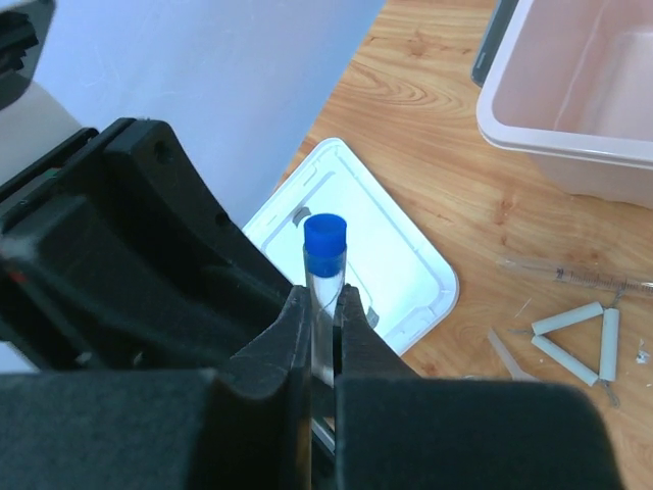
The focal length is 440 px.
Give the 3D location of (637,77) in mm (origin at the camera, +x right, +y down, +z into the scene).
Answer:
(277, -150, 373)

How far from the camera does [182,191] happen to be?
0.149 meters

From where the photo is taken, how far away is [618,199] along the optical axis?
1.119ft

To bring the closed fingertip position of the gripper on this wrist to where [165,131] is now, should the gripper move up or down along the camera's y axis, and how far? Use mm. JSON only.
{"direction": "up", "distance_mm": 56}

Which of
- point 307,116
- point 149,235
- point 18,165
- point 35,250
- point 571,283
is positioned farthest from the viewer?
point 307,116

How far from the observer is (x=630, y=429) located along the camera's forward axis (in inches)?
12.05

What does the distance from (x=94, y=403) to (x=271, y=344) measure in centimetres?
6.3

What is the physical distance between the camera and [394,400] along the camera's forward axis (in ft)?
0.106

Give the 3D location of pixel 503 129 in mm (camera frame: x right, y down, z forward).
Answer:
(116, -76, 281)

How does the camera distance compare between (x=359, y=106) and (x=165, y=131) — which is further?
(x=359, y=106)

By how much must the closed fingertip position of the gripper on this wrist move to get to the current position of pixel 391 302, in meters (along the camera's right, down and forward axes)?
(0.067, 0.041, 0.306)

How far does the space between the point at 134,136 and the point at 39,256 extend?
0.048 metres

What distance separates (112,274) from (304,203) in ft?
1.531

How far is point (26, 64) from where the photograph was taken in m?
0.131

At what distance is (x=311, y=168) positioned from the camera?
594 millimetres

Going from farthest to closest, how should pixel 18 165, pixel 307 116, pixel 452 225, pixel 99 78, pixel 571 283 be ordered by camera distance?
pixel 307 116 > pixel 99 78 > pixel 452 225 > pixel 571 283 > pixel 18 165

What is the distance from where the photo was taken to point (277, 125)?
2.160ft

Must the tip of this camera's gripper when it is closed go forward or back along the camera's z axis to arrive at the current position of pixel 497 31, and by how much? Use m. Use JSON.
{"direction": "forward", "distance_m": 0.171}

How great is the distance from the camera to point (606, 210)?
0.359 meters

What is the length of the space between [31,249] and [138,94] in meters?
0.478

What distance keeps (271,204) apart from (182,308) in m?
0.485

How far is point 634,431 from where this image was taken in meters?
0.305

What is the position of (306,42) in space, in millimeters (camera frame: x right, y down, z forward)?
(-28, -291, 628)

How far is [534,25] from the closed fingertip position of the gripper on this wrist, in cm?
27.7

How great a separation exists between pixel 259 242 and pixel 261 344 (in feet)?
1.707

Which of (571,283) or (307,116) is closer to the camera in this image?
(571,283)
